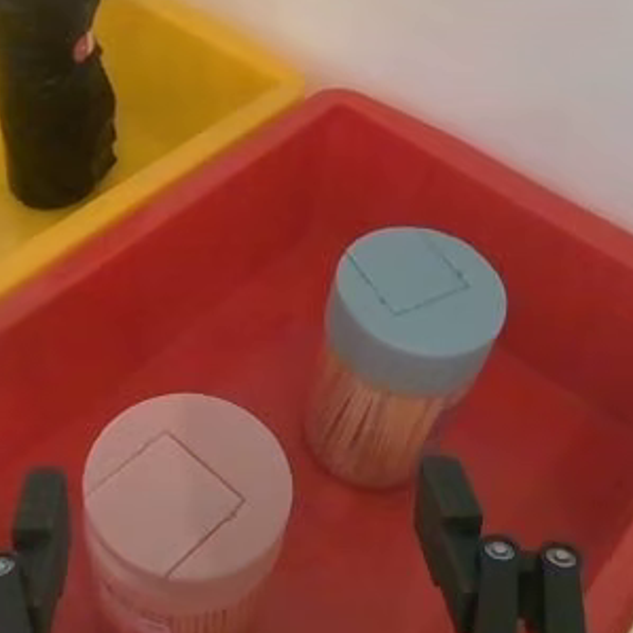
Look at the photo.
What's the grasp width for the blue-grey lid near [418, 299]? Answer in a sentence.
The width across the blue-grey lid near [418, 299] works out to 4.6 centimetres.
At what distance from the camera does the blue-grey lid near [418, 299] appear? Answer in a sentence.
In camera coordinates, the blue-grey lid near [418, 299] has a depth of 23.6 centimetres.
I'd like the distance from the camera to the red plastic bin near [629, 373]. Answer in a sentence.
The red plastic bin near [629, 373] lies at roughly 29.7 centimetres from the camera.
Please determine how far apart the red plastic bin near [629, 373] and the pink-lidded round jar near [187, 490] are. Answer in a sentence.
The distance of the red plastic bin near [629, 373] from the pink-lidded round jar near [187, 490] is about 18.8 centimetres.
